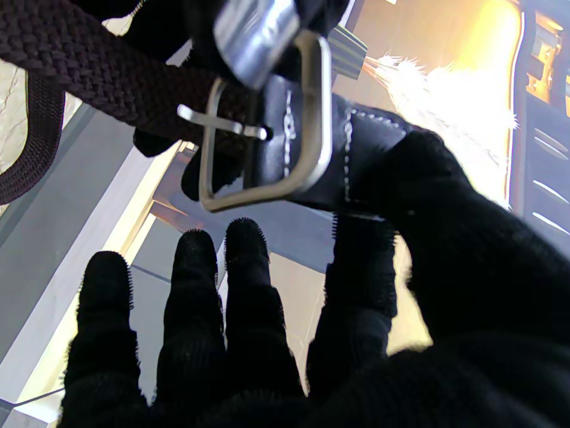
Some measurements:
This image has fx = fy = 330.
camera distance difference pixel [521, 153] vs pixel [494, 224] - 56.9 cm
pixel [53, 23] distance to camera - 10.1 cm
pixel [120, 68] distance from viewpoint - 11.5 cm
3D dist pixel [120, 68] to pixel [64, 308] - 31.7 cm
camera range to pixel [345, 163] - 9.5 cm
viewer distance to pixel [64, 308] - 32.5 cm
